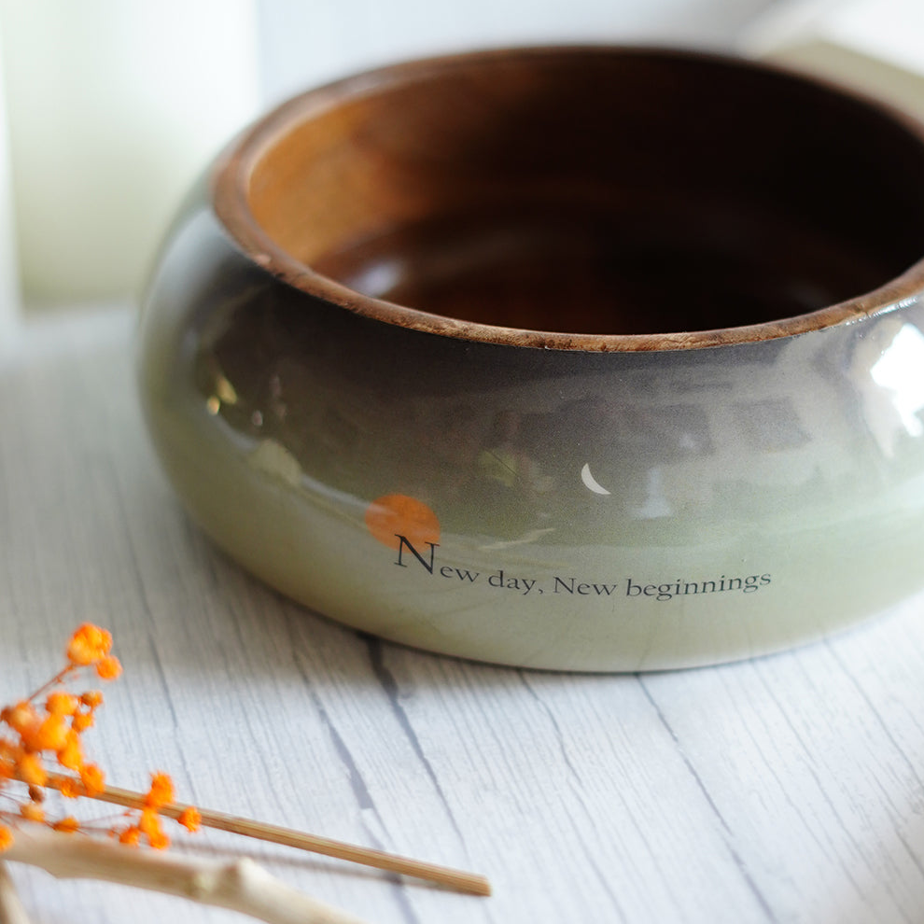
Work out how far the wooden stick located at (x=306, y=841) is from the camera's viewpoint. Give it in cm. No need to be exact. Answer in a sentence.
As far as I can tell, the wooden stick located at (x=306, y=841) is 38 cm from the camera.

